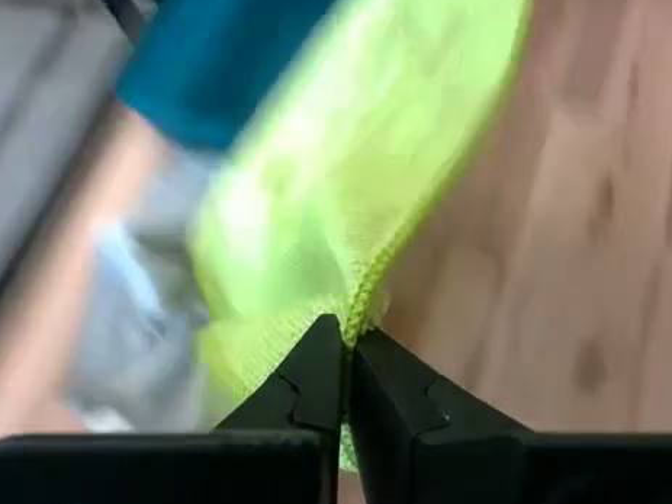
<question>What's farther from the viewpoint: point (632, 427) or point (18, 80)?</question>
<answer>Farther: point (18, 80)</answer>
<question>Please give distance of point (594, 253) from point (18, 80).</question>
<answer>Roughly 2.218m in a straight line.</answer>
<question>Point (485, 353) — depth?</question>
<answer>I'd say 0.336m.</answer>
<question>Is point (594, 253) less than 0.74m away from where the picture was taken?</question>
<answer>yes</answer>
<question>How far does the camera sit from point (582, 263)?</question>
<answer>About 0.347m.</answer>
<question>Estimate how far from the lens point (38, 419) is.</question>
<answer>Roughly 0.368m from the viewpoint.</answer>
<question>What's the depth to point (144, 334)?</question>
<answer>That's 0.375m.</answer>
